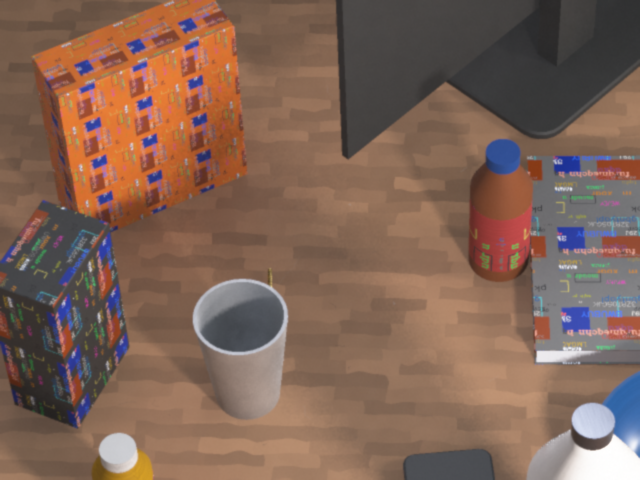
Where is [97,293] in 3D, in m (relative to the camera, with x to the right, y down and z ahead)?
(-0.188, 0.045, 1.954)

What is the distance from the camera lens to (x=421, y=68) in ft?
6.91

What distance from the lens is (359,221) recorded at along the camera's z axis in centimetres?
214.8

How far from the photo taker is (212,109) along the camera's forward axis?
2.10 m

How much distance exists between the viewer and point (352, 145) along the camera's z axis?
2.09 metres

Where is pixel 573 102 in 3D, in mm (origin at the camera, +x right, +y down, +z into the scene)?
(244, -132, 2218)

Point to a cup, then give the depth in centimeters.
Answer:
(243, 329), 200.7 centimeters

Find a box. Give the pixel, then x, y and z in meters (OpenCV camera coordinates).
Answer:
[143, 111], at (-0.157, -0.114, 2.052)

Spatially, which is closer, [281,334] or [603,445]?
[603,445]

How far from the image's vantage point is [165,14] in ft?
6.70

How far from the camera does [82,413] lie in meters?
2.01

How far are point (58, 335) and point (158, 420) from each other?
155 mm

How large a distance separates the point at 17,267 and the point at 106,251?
0.08 meters

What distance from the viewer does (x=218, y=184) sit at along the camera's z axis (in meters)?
2.18

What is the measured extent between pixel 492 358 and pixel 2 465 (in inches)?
17.28

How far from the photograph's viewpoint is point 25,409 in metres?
2.03

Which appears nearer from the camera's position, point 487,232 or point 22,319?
point 22,319

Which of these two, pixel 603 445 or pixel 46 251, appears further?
pixel 46 251

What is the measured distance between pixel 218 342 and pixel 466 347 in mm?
224
